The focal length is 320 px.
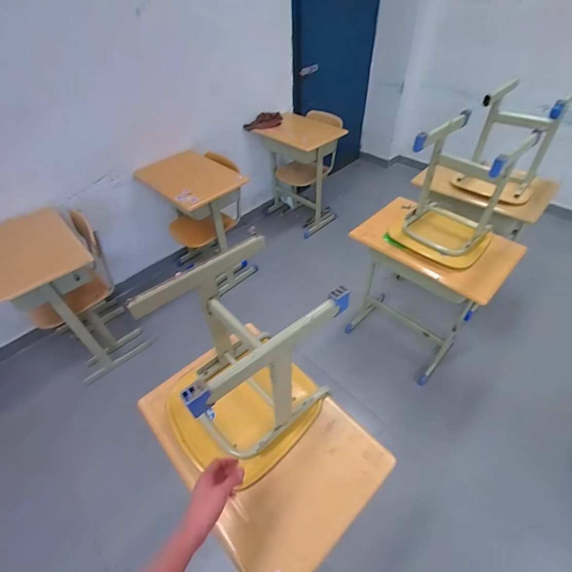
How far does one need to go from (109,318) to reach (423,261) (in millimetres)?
2036

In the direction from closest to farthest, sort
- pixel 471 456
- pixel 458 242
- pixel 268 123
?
1. pixel 458 242
2. pixel 471 456
3. pixel 268 123

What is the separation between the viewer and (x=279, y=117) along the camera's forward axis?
8.316 feet

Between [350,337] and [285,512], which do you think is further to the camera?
[350,337]

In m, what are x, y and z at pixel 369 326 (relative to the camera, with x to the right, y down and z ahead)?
(0.525, 0.255, 2.047)

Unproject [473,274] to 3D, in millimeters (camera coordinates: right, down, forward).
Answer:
(715, -44, 1233)

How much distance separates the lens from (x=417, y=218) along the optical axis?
57.32 inches

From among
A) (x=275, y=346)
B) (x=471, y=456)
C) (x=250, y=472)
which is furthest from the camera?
(x=471, y=456)

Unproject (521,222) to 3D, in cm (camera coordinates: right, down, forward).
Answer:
(120.3, -32.2, 165.5)

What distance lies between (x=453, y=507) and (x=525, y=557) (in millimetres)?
296

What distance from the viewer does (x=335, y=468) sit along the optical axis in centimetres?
79.1

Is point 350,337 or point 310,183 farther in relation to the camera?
point 310,183

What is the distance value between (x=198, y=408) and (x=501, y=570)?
171.8cm

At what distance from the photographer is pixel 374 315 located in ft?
6.77

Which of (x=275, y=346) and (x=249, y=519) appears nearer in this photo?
(x=275, y=346)

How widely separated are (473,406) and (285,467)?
1.45 metres

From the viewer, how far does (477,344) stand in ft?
6.16

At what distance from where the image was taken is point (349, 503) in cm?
74.6

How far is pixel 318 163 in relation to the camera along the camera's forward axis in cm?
237.6

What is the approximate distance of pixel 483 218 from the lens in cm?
125.7

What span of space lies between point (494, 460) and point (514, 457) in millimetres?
94

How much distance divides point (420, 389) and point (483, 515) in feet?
2.03

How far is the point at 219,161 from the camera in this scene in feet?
6.35
